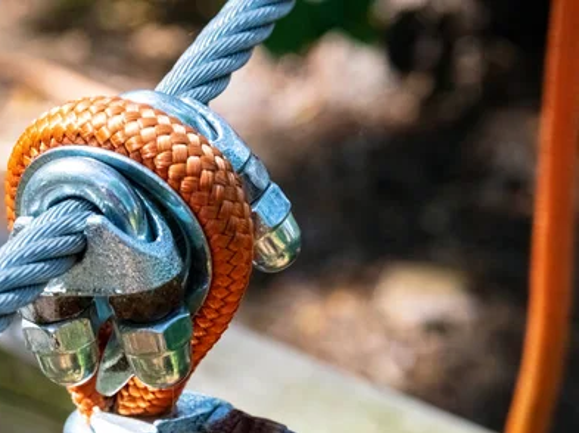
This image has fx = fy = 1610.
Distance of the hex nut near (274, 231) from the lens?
~31.5 centimeters.

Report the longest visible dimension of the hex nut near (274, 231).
~1.7 centimeters.

